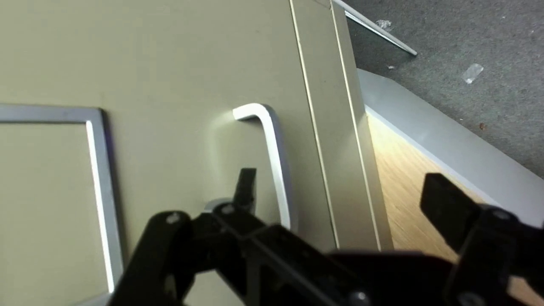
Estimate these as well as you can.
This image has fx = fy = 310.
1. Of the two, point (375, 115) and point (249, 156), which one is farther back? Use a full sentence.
Seen from the camera, of point (375, 115) and point (249, 156) the further one is point (375, 115).
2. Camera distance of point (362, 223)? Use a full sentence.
Seen from the camera, point (362, 223) lies at a depth of 33.3 centimeters.
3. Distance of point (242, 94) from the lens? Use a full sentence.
The camera sees point (242, 94) at a depth of 22.6 centimeters.
